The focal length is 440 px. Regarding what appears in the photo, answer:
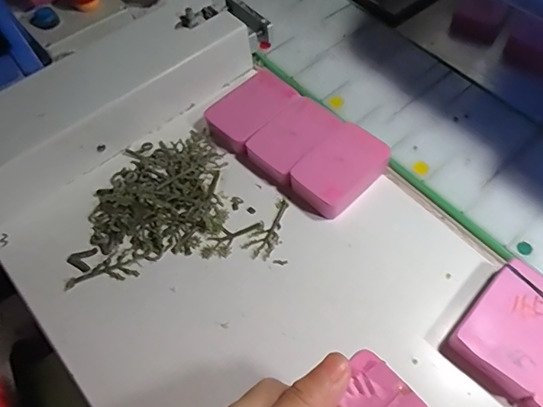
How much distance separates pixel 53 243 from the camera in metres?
0.349

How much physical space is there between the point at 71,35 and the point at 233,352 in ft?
1.052

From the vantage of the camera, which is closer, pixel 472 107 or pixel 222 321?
pixel 222 321

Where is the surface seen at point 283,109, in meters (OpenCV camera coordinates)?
(0.011, -0.076, 0.358)

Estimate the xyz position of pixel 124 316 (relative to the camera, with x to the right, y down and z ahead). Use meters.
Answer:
(-0.098, 0.077, 0.305)

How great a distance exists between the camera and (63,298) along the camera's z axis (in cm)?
31.4

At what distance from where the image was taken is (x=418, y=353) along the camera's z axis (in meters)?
0.266

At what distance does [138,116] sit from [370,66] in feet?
0.673

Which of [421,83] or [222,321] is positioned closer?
[222,321]

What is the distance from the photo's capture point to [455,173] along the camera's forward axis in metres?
0.324

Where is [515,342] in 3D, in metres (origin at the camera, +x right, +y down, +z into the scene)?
(0.147, 0.084, 0.244)

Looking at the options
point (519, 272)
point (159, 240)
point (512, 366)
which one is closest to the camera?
point (512, 366)

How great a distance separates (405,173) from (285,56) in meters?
0.162

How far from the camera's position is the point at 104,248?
32.8 cm

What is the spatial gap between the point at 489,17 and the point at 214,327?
1.275 ft

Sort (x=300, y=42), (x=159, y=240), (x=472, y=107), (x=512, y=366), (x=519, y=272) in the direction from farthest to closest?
(x=300, y=42) → (x=472, y=107) → (x=159, y=240) → (x=519, y=272) → (x=512, y=366)

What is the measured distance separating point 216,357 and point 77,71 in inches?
10.34

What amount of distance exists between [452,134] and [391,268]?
12.7 centimetres

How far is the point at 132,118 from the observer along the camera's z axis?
36.3 cm

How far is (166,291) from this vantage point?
1.015 ft

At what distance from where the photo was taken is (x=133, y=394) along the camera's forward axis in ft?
0.920

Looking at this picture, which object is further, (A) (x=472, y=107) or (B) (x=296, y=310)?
(A) (x=472, y=107)

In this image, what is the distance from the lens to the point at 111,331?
0.302 metres
